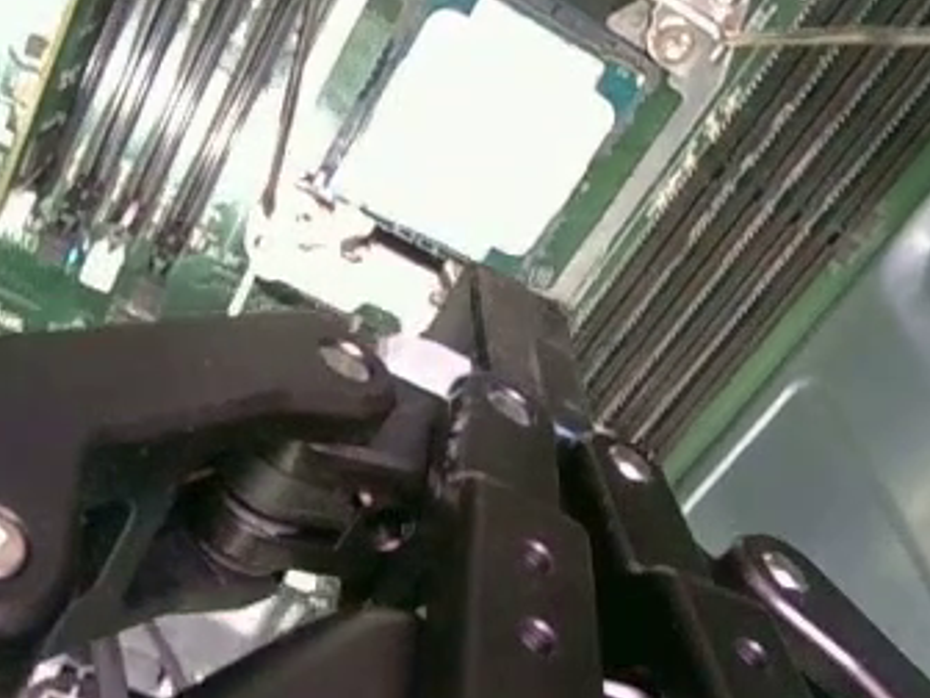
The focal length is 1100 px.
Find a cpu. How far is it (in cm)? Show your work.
Pixel: (499, 120)
Opposite edges: (423, 234), (546, 29)
Apparent size = √((546 − 423)² + (234 − 29)²) = 239 px
Real size ≈ 4.9 cm
Depth = focal length × real size ÷ apparent size = 1100 × 4.9 ÷ 239 = 22.6 cm
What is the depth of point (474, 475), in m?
0.102
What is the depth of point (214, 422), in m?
0.095
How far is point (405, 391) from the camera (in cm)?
12.5
